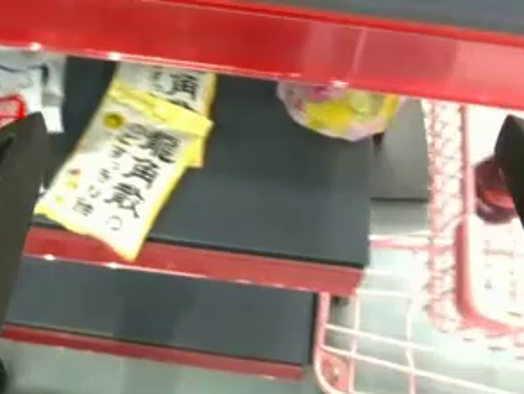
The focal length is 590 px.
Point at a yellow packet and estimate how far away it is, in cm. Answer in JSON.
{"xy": [117, 178], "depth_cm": 66.2}
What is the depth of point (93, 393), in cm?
105.4
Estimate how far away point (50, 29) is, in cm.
30.3
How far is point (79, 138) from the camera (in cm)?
70.1
